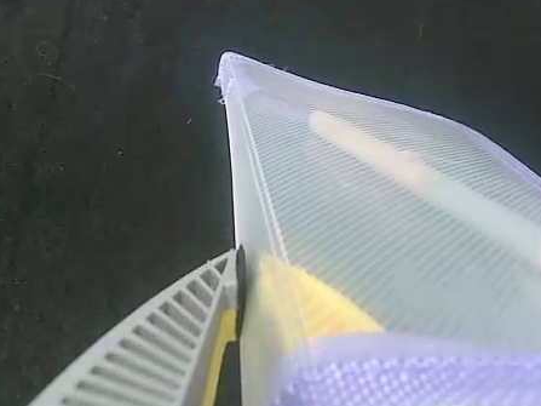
[INFO] which farther the spot at (266, 38) or the spot at (362, 384): the spot at (266, 38)
[INFO] distance from camera to the spot at (145, 103): 0.287 metres
[INFO] 3D distance between the spot at (528, 13) and the spot at (85, 118): 0.253 metres
[INFO] farther of the spot at (431, 282) and the spot at (85, 118): the spot at (85, 118)
[INFO] distance from camera to the spot at (418, 62): 0.300 metres
[INFO] lens-to-spot at (528, 13) distance: 0.307 metres
